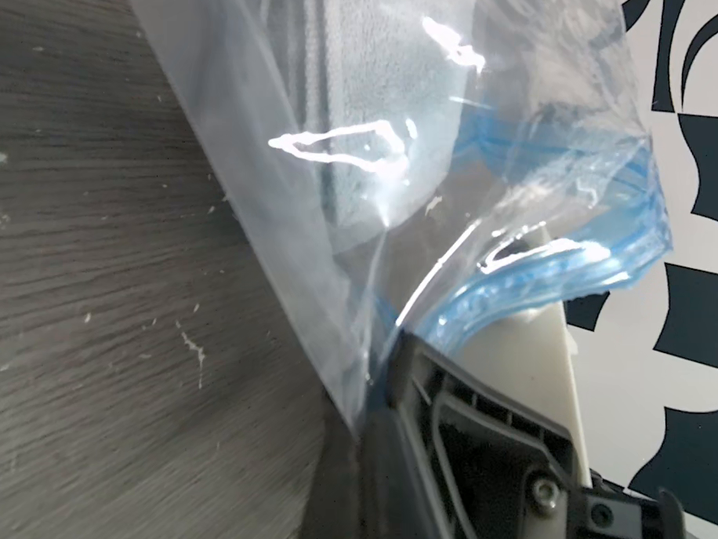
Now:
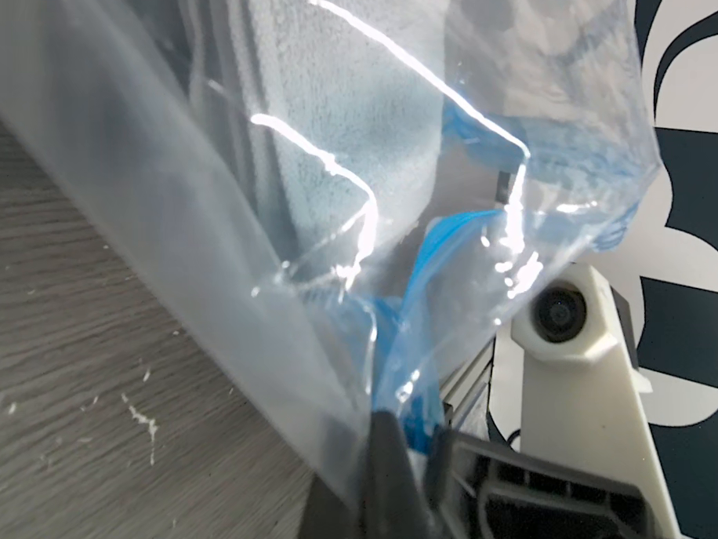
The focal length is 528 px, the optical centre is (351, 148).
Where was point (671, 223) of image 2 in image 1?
[697, 209]
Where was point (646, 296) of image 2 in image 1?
[670, 282]
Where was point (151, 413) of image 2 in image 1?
[200, 341]
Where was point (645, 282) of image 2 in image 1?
[669, 268]
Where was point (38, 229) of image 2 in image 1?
[109, 163]
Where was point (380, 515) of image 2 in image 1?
on the gripper
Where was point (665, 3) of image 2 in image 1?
out of view
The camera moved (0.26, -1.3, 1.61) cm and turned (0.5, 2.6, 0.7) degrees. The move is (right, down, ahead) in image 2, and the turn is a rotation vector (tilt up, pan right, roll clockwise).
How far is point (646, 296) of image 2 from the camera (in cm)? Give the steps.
Match in image 1: (670, 282)
Lens distortion: small, but non-square pixels can throw off triangulation
Depth by eye ≈ 61.6 cm
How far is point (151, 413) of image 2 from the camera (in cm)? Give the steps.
Match in image 1: (200, 341)
Lens distortion: small, but non-square pixels can throw off triangulation
Depth by eye ≈ 17.6 cm
